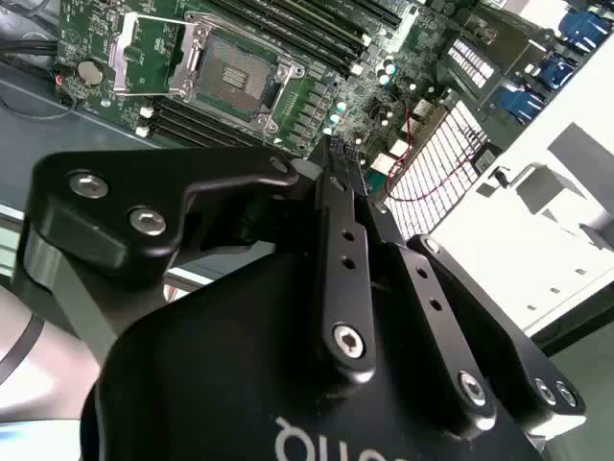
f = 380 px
How far is pixel x=19, y=113 from where the picture was taken? Report lengths in cm.

30.7 cm

Distance, pixel x=607, y=281 to pixel x=355, y=58? Report lengths in cm.

43.8 cm

Farther one, pixel x=88, y=144 or pixel x=607, y=281?

Pixel x=607, y=281

Give me the depth of pixel x=222, y=61. Report lengths in cm.

31.4 cm

Compute the depth of pixel x=595, y=131 in camera coordinates. Report lengths in cm.

35.0 cm

Judge whether pixel x=355, y=58 lies more than 20 cm away from the camera.

Yes

distance camera pixel x=79, y=245
Report lengths in cm.

7.1 cm

Roughly how far is pixel x=595, y=131 from pixel x=88, y=144 in the actual scene? Report lengths in cm.

45.6 cm

